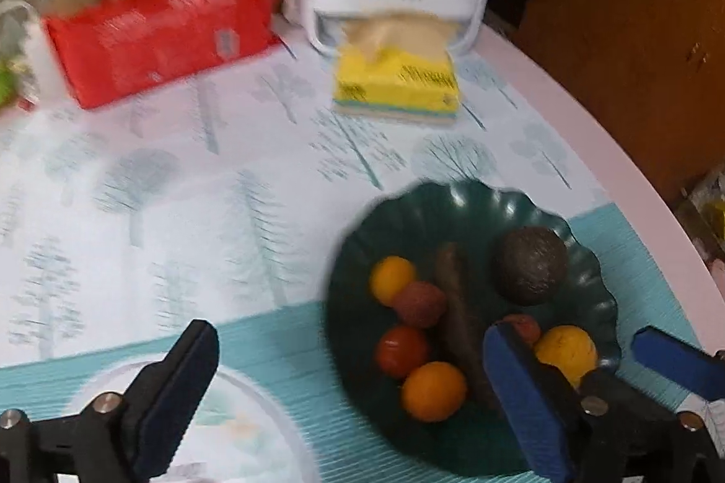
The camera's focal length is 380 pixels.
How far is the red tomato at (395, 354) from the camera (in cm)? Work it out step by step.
Physical span ≈ 3.5 cm
Edge pixels: (379, 366), (424, 334)
Span in pixels = √((424 − 379)² + (366 − 334)²) = 55 px
Distance from the camera = focal length × physical span ÷ span in pixels = 380 × 3.5 ÷ 55 = 24.2 cm
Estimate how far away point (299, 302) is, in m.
0.28
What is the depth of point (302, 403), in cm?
23.3
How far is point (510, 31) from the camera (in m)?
2.10
